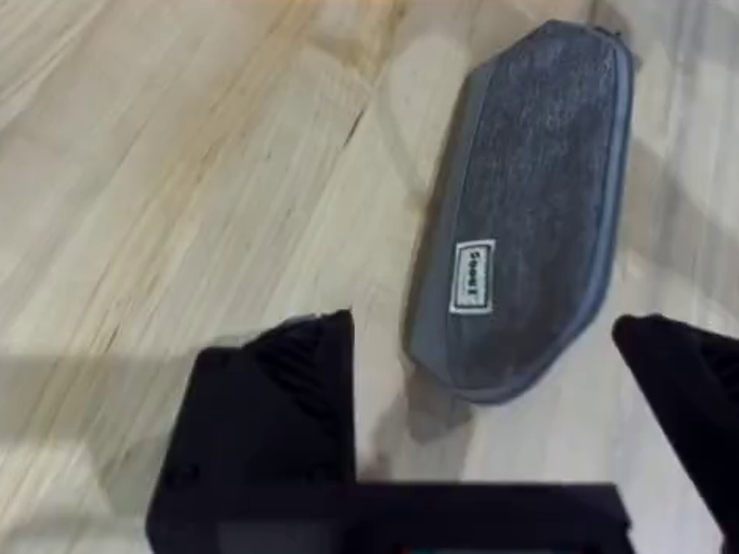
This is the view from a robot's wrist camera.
Depth of the bag at (526, 215) from the viewer? (in meters) -> 0.274 metres
Depth of point (618, 51) from the viewer? (in meters) -> 0.289 metres
Depth of point (462, 336) from the viewer? (in meters) -> 0.284 metres
Depth of point (104, 165) from the viewer? (in meters) -> 0.262 metres
